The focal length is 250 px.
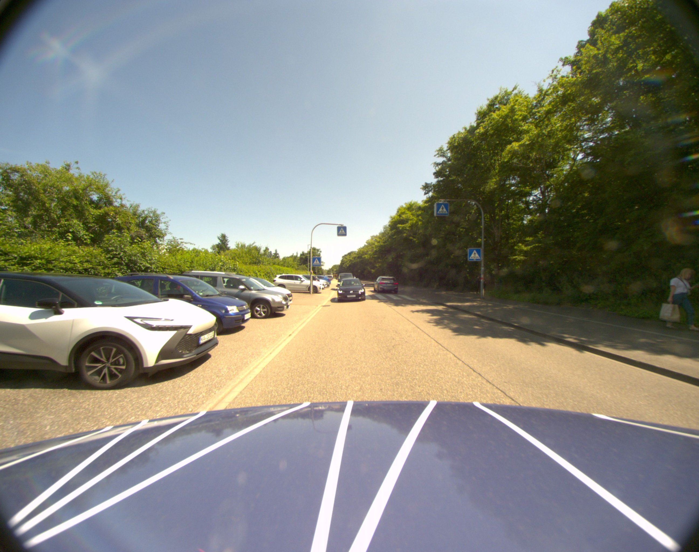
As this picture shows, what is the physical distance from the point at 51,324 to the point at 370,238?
67605 mm

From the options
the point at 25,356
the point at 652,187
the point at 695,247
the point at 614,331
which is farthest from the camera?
the point at 652,187

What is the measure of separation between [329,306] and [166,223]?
13.4 meters

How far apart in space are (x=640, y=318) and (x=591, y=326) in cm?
170

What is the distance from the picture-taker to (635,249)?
855 centimetres

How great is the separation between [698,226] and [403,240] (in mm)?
27629

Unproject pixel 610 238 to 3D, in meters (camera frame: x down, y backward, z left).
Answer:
(-1.62, -9.84, -10.39)

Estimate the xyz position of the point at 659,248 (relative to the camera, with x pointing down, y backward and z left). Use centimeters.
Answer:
(-109, -887, -1116)

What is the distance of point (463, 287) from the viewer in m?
23.7

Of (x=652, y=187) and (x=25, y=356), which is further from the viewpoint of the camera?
(x=652, y=187)

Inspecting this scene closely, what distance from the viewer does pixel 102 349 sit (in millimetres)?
3231

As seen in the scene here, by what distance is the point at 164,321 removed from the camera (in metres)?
3.91

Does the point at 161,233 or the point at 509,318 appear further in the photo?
the point at 161,233

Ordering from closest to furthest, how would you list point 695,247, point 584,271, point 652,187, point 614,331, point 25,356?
point 25,356 < point 614,331 < point 695,247 < point 652,187 < point 584,271

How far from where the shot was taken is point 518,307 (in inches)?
474

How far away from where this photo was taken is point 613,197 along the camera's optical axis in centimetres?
966

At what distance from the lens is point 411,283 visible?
3777 centimetres

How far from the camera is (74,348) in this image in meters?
3.18

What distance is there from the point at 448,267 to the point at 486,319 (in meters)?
16.7

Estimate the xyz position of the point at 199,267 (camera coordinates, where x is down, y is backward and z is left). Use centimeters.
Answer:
(-66, -1429, 881)

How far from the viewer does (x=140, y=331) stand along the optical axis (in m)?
3.43

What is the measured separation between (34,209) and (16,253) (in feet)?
21.9

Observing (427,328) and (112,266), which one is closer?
(427,328)
